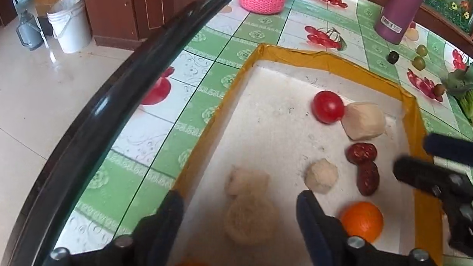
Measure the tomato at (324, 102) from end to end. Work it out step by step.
Physical span ≈ 3.2 cm
Opposite edges: (319, 91), (334, 122)
Apparent span = √((334 - 319)² + (122 - 91)²) = 34 px
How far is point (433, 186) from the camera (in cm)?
9.5
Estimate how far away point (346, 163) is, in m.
0.197
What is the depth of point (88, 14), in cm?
120.6
